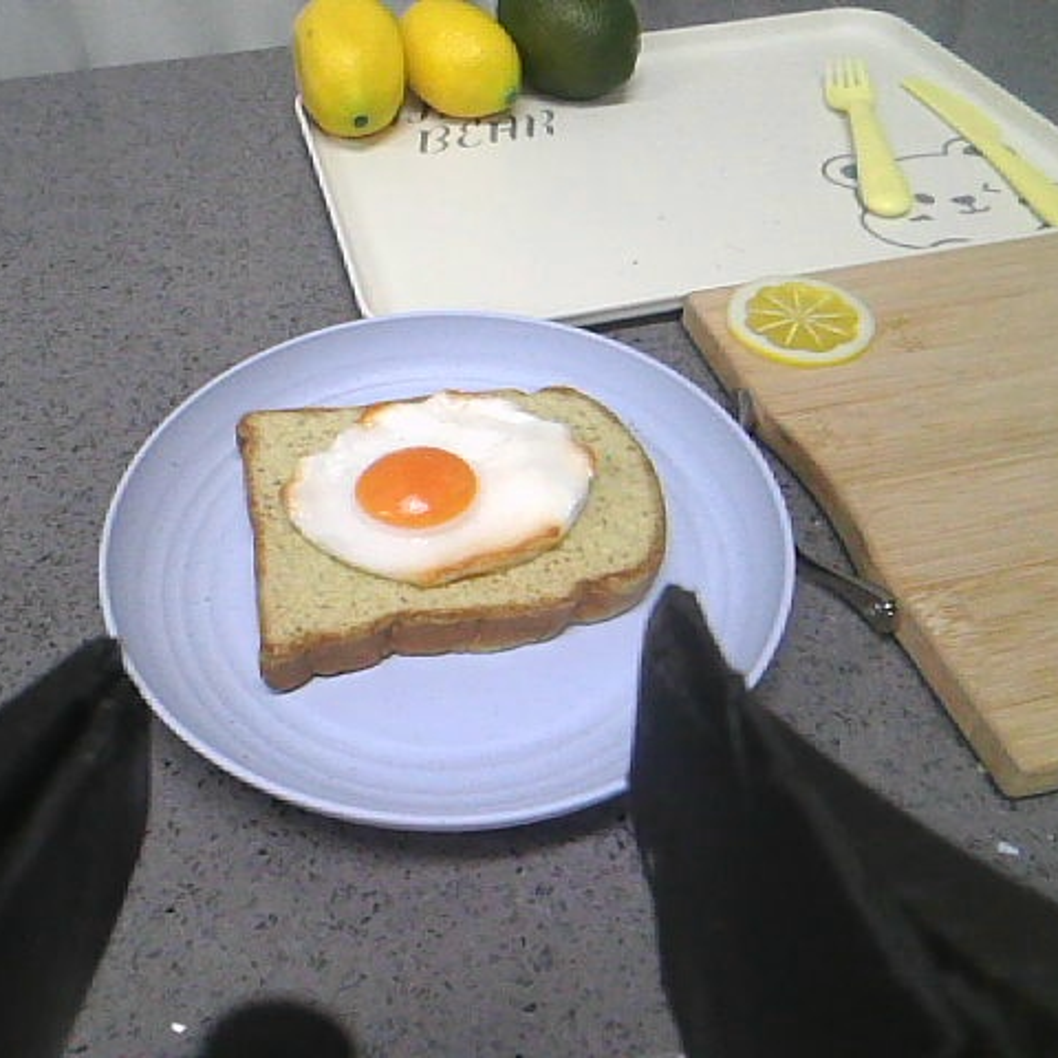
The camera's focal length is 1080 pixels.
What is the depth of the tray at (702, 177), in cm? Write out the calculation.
Physical size ≈ 38.0 cm
Opposite edges: (338, 237), (1016, 97)
Size in the image = √((1016 - 338)² + (237 - 97)²) = 692 px
Depth = focal length · physical size / size in the image = 1080 · 38.0 / 692 = 59.3 cm
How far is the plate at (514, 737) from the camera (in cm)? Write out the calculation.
Physical size ≈ 21.9 cm
Opposite edges: (100, 571), (792, 571)
Size in the image = 792 - 100 = 692 px
Depth = focal length · physical size / size in the image = 1080 · 21.9 / 692 = 34.2 cm
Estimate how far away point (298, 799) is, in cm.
29.0
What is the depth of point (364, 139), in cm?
61.5
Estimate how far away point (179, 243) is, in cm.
54.9
